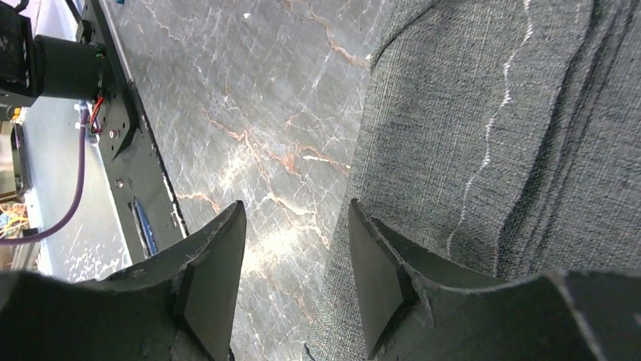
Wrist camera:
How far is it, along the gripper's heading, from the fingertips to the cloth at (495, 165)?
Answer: 0.6 cm
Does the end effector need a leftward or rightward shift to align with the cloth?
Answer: right
